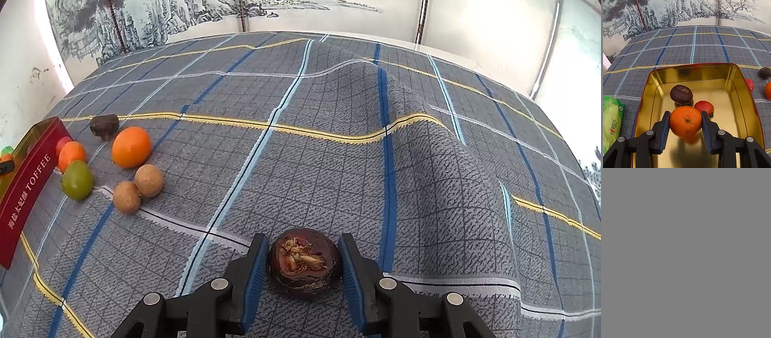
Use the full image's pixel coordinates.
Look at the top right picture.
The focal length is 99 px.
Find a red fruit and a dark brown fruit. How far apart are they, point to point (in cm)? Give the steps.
Red fruit: at (705, 108), depth ≈ 14.8 cm
Dark brown fruit: at (681, 94), depth ≈ 16.7 cm
Difference in the image plane ≈ 4.2 cm
Depth difference = 16.7 − 14.8 = 1.9 cm
Distance = √(difference in the image plane² + depth difference²) = √(4.2² + 1.9²) = 4.6 cm
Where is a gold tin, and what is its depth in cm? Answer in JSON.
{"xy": [747, 92], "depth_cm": 13.7}
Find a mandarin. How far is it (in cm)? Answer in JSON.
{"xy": [685, 121], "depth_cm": 9.7}
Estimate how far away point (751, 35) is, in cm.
35.3
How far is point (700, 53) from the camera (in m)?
0.281
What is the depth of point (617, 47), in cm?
61.5
